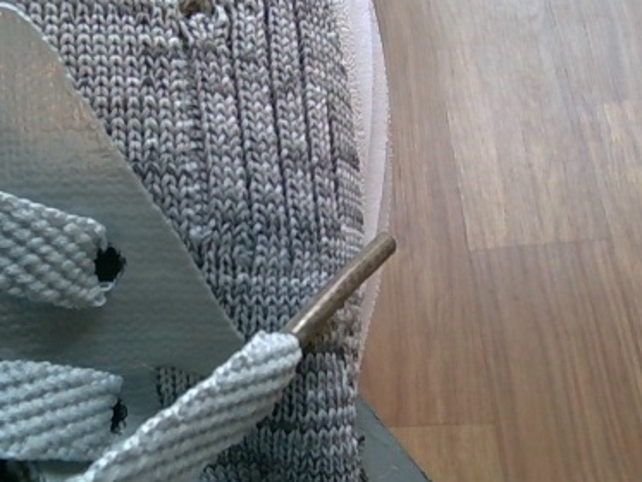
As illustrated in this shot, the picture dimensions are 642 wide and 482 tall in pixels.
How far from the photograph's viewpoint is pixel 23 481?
65 mm

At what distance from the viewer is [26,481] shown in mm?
65

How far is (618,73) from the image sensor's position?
0.626 metres

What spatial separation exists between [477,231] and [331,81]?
0.497 metres

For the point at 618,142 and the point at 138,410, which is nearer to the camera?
the point at 138,410

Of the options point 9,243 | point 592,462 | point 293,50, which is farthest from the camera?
point 592,462

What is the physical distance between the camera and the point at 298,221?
84mm

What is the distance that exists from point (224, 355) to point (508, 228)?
1.700 feet

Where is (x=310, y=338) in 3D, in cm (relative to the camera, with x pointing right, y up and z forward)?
(-0.1, -1.0, 7.3)

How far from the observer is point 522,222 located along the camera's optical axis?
57.2 centimetres

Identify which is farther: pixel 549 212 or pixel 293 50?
pixel 549 212

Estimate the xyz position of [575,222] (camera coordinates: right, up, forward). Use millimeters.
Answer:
(200, 14, 568)

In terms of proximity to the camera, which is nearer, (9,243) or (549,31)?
(9,243)

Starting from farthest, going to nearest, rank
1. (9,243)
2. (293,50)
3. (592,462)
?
(592,462), (293,50), (9,243)

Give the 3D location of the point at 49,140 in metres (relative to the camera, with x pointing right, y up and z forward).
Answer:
(-0.033, 0.012, 0.081)

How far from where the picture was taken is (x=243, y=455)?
0.243 feet

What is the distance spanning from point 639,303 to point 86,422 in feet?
1.756

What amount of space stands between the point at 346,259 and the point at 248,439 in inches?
0.96

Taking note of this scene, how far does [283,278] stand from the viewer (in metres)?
0.082

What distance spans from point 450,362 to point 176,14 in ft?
1.550

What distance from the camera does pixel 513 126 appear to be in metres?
0.614

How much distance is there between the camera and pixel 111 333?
0.078 metres

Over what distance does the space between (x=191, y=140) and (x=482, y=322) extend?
0.483 metres
